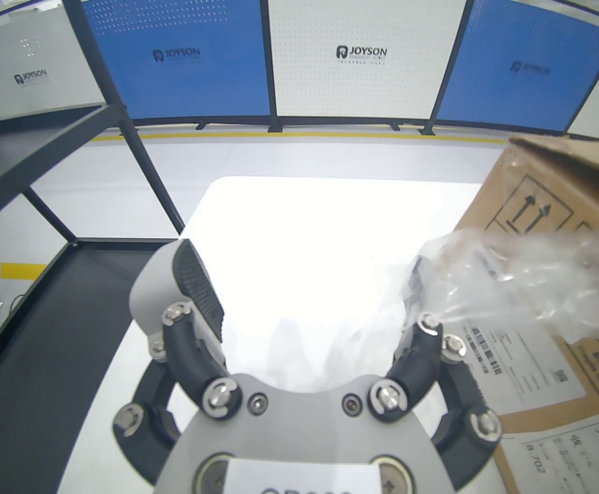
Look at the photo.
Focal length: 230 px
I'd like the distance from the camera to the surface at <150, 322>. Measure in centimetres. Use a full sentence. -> The surface at <150, 322> appears at a camera distance of 8 cm.
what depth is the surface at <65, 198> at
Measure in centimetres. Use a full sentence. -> The surface at <65, 198> has a depth from the camera of 135 cm.
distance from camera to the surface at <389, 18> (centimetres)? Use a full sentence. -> In camera coordinates, the surface at <389, 18> has a depth of 156 cm.
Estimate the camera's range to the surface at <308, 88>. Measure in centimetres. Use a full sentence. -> The image puts the surface at <308, 88> at a depth of 193 cm.
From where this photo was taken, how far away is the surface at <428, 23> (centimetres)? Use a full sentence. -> Judging by eye, the surface at <428, 23> is 156 cm from the camera.
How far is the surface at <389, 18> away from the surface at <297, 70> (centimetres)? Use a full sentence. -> From the surface at <389, 18> to the surface at <297, 70> it is 78 cm.
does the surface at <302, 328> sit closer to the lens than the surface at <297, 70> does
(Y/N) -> Y
